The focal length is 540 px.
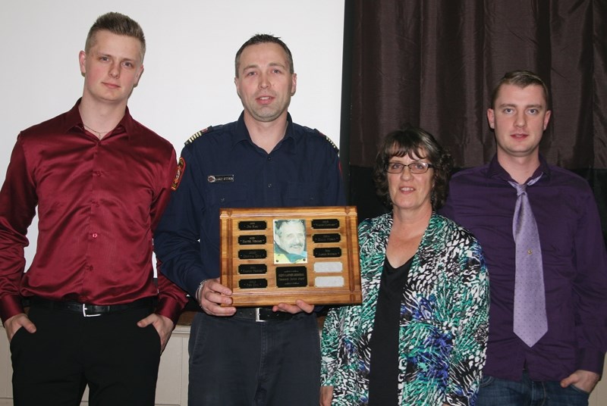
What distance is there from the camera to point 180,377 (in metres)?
2.98

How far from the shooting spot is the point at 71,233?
7.41ft

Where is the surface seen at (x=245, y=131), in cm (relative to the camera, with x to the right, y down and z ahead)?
(-25, -31, 236)

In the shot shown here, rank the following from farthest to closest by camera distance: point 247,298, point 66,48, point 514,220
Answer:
point 66,48
point 514,220
point 247,298

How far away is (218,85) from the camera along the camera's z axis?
2.96 metres

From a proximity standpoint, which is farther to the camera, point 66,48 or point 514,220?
point 66,48

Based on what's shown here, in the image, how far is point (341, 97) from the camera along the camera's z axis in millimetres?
2963

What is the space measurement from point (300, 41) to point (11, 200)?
1.64 m

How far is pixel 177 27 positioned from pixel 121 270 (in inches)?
55.4

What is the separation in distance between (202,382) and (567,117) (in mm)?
2311

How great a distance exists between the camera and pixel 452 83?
9.63 feet

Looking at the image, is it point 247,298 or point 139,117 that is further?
point 139,117

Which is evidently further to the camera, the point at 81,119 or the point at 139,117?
the point at 139,117

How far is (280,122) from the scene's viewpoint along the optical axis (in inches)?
93.4

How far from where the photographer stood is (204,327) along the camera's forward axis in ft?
7.16

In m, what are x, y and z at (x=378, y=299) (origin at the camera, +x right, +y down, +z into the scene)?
(0.28, 0.36, 2.01)

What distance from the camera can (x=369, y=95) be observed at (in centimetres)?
291

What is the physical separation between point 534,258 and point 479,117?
0.96 metres

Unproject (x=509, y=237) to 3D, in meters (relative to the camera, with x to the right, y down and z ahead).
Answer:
(0.88, 0.15, 2.31)

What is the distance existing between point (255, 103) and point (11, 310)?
1330mm

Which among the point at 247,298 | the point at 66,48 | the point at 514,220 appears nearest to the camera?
the point at 247,298

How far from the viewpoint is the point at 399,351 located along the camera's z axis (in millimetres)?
1926

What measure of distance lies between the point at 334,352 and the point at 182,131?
4.89 ft
